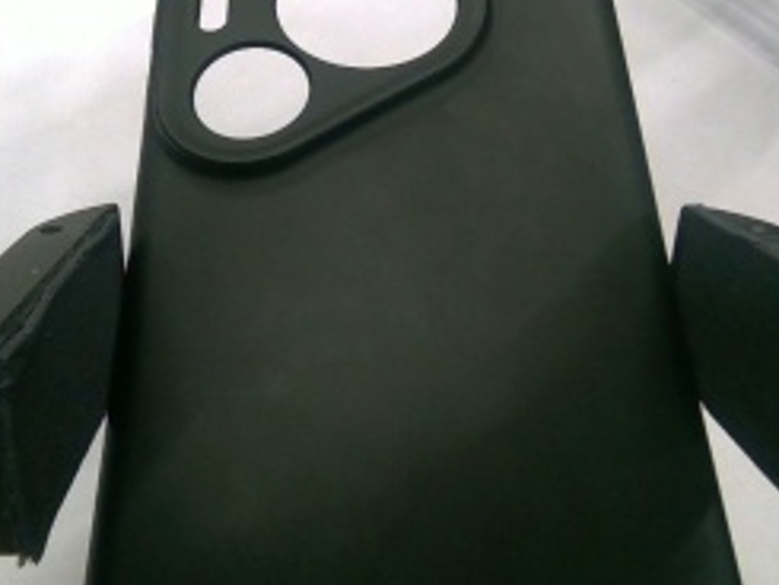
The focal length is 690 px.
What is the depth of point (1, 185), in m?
0.180
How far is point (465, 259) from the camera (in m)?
0.086
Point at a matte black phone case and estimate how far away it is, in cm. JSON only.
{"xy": [405, 443], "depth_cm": 7.7}
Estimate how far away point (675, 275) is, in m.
0.089
